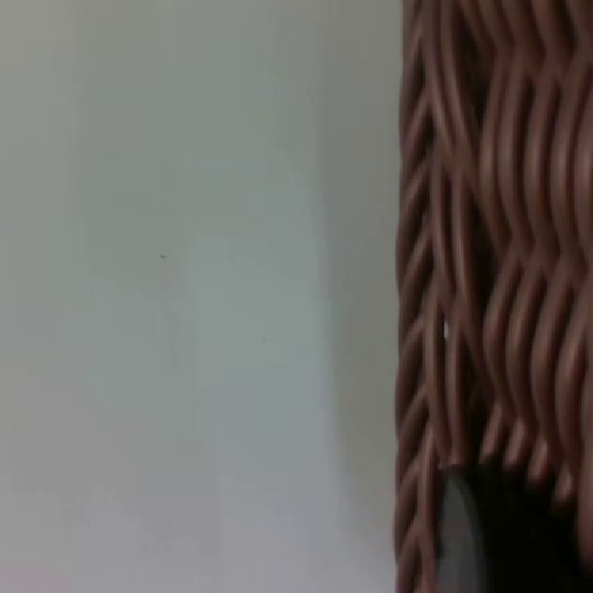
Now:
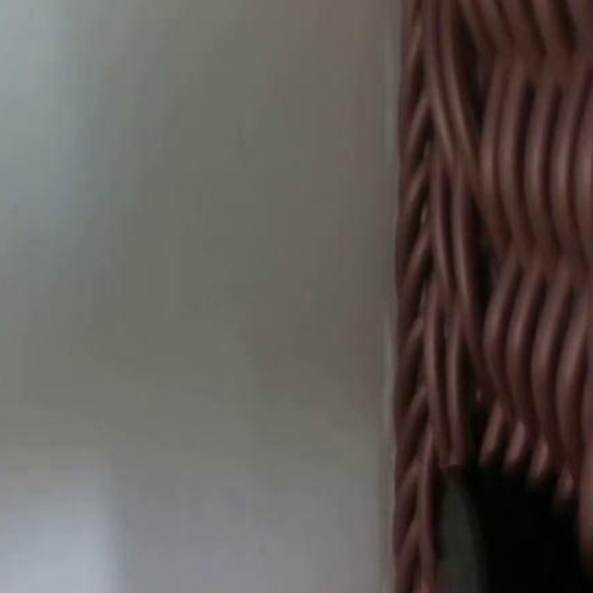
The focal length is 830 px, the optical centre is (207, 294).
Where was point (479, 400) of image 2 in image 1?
moved
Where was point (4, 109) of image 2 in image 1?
out of view
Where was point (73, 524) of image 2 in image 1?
out of view
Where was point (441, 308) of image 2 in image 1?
moved
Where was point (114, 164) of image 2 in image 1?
out of view
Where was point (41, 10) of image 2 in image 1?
out of view
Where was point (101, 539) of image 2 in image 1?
out of view
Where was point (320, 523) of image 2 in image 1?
out of view
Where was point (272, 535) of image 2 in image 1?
out of view
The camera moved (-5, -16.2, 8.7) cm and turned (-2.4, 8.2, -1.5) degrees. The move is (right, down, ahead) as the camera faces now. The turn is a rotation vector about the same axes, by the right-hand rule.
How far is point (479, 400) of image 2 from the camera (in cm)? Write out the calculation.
In image 1: it moved, so can't triangulate
Estimated depth ~ 12.2 cm
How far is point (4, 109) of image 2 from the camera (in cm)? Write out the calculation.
In image 1: out of view, so can't triangulate
Estimated depth ~ 11.2 cm
